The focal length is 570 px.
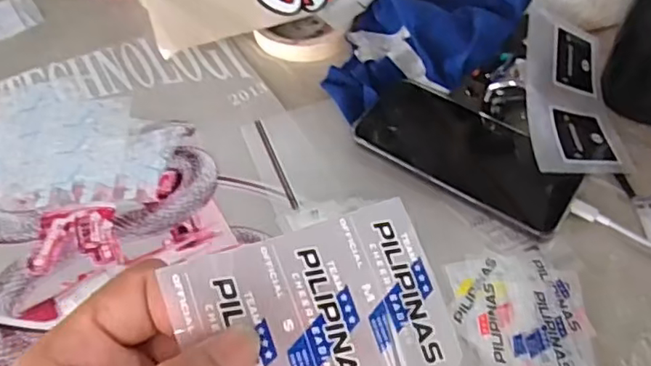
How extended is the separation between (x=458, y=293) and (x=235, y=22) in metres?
0.299

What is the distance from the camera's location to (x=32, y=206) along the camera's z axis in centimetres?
44.7

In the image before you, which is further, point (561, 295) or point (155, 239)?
point (155, 239)

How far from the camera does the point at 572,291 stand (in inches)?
14.18

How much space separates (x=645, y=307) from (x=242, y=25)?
383 mm

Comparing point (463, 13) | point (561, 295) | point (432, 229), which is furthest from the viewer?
point (463, 13)

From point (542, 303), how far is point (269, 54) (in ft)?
1.070

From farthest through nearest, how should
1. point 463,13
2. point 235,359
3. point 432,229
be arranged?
point 463,13, point 432,229, point 235,359

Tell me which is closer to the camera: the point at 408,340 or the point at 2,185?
the point at 408,340

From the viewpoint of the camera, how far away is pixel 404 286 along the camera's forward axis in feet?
0.690

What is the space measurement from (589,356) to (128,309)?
0.262 meters

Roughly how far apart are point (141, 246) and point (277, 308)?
0.790 feet

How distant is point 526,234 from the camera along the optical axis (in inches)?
15.51

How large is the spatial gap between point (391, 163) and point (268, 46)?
0.600 ft

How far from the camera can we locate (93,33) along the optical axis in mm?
571

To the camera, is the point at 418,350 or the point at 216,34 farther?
the point at 216,34

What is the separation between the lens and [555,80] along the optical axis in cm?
44.2

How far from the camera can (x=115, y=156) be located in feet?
1.538

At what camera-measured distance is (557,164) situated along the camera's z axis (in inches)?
16.01

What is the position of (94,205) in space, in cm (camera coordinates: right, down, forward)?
(-16.4, 1.5, 44.3)

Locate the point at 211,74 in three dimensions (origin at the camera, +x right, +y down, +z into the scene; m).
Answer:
(-0.100, -0.098, 0.526)

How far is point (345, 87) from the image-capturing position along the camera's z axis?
48.9cm

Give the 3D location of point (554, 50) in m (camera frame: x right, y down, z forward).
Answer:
(0.188, -0.109, 0.445)
